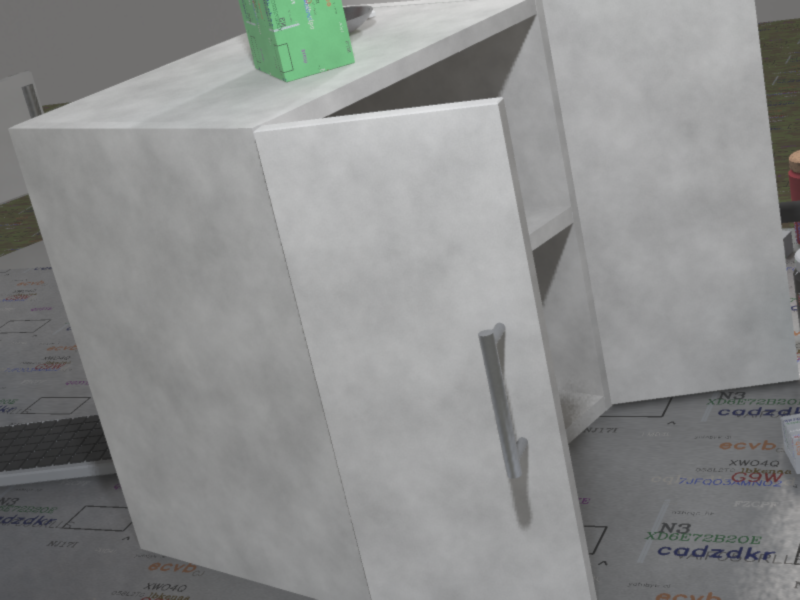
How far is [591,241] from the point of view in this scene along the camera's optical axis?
1361mm

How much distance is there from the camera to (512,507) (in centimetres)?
107.1

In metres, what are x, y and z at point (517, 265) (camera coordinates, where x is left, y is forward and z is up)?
(-0.081, 0.987, 0.024)

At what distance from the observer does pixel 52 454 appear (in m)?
1.559

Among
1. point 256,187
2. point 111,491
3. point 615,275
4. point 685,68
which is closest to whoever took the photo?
point 256,187

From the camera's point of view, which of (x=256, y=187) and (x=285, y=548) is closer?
(x=256, y=187)

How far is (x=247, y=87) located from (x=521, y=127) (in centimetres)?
29.9

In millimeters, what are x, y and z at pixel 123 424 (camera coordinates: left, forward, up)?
(248, 1286, -112)

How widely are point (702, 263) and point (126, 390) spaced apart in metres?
0.548

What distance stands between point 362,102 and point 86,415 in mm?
525

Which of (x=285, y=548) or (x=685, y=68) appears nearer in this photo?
(x=285, y=548)

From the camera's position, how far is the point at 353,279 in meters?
1.036

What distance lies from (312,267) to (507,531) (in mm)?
249

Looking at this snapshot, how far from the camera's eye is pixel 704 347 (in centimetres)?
138.9

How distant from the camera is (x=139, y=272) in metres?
1.176

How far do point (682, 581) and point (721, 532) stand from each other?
0.074 m

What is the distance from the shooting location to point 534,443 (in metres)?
1.041

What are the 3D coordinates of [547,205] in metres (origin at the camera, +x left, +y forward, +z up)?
(-0.140, 1.361, 0.090)

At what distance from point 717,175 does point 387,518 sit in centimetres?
46.5

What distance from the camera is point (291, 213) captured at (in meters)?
1.030

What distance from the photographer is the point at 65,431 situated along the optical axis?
5.282 ft

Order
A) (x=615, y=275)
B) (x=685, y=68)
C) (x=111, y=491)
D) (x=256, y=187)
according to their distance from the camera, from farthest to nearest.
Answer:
(x=111, y=491) > (x=615, y=275) > (x=685, y=68) > (x=256, y=187)

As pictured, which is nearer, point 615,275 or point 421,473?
point 421,473
